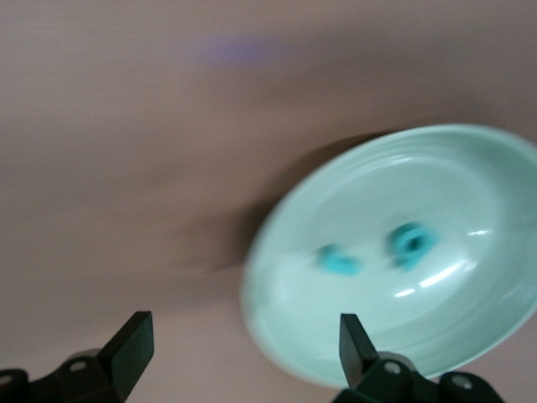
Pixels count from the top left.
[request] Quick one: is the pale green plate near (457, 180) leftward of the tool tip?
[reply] Nope.
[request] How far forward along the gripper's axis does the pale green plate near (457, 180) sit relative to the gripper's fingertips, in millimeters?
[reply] 36 millimeters.
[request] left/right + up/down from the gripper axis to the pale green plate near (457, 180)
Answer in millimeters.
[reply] Right: 123 millimeters and up: 69 millimeters.
